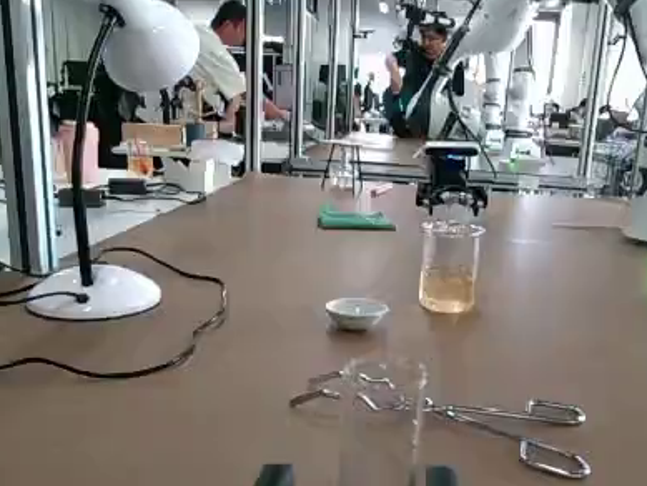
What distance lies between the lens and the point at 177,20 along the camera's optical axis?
774 mm

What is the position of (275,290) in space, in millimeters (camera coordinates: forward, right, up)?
(825, -59, -61)

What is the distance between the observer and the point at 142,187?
5.283 feet

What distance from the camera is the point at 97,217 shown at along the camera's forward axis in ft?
4.283

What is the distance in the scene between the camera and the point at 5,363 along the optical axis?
573 millimetres

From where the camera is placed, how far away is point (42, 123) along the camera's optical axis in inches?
32.01

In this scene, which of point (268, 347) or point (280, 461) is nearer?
point (280, 461)

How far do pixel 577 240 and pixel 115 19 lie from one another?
910 mm

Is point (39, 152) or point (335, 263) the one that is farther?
point (335, 263)

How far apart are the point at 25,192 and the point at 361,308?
17.00 inches

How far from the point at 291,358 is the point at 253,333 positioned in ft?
0.252

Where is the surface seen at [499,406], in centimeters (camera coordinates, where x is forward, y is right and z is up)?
(51.3, 14.5, -13.5)

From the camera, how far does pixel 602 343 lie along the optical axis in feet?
2.178

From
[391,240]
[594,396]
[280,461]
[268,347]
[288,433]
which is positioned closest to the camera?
[280,461]

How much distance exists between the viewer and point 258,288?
32.74 inches

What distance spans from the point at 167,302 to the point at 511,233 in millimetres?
748

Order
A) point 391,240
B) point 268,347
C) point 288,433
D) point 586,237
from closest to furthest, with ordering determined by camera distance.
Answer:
1. point 288,433
2. point 268,347
3. point 391,240
4. point 586,237

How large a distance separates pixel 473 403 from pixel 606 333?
264 mm

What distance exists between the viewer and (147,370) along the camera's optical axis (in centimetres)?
56.8

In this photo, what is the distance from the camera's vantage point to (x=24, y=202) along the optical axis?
81.6 centimetres

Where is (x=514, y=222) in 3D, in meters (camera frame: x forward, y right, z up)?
(1.393, 0.422, 0.046)

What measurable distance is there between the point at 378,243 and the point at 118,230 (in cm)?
45.3

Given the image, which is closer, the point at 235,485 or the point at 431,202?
the point at 235,485
